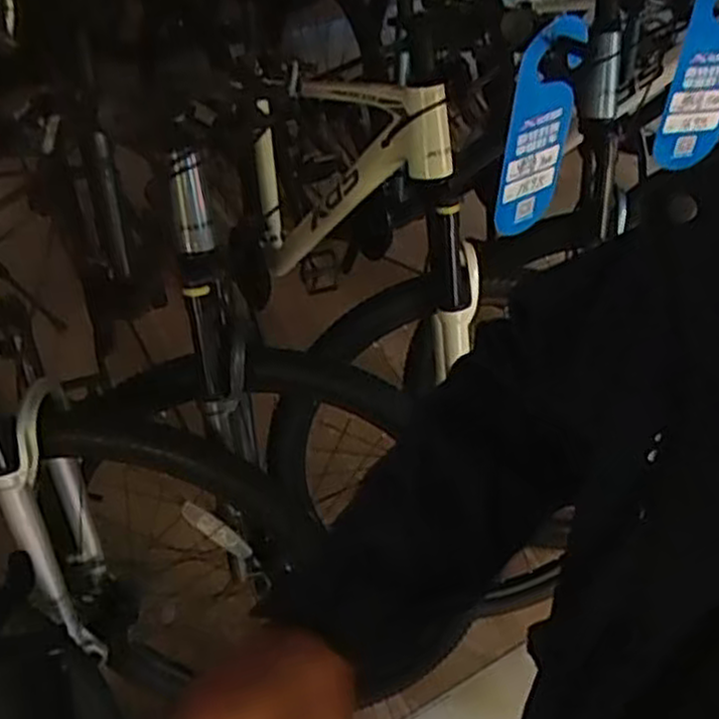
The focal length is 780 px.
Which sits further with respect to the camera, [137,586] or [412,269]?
[412,269]

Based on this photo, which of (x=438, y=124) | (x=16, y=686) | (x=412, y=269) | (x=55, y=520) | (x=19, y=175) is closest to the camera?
(x=16, y=686)

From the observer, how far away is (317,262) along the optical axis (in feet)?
5.776

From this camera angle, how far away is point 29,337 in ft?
3.176

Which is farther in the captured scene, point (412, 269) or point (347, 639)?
point (412, 269)

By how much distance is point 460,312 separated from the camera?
42.67 inches

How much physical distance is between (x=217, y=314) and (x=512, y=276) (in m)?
0.425

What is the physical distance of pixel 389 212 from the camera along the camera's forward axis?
1664mm

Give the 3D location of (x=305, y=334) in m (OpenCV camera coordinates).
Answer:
(-0.127, -0.059, 1.862)

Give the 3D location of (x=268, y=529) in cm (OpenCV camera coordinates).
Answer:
(-12.0, 22.5, 104.6)

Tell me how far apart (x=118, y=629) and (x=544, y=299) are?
959mm

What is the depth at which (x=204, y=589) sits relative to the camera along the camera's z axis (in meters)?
1.145

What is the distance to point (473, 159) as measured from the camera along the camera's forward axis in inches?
55.02

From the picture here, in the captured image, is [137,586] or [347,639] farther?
[137,586]

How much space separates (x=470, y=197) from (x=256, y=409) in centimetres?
96.0

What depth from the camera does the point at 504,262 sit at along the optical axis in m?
1.136

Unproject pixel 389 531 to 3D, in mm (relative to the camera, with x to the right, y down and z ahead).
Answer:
(16, 92, 421)

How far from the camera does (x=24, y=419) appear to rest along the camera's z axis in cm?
93.8

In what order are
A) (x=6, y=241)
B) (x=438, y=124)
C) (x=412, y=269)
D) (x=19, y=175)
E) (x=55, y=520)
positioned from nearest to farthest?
(x=19, y=175) → (x=438, y=124) → (x=55, y=520) → (x=6, y=241) → (x=412, y=269)

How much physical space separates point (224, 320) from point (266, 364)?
0.355 ft

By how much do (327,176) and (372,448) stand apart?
0.718 meters

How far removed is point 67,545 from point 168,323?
620mm

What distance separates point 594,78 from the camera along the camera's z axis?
1.070 m
